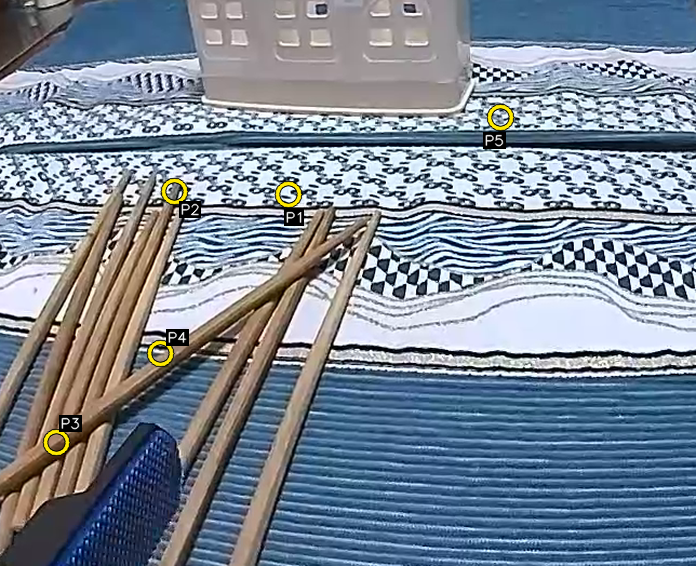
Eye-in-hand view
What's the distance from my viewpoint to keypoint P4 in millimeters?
approximately 288 millimeters
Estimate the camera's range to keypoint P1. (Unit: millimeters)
approximately 369 millimeters
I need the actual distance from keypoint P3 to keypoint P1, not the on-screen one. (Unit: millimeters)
approximately 189 millimeters
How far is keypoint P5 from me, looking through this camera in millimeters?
approximately 397 millimeters
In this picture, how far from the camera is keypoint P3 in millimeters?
approximately 242 millimeters
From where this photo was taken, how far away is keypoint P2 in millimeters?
approximately 379 millimeters
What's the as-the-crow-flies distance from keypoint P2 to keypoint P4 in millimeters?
approximately 125 millimeters
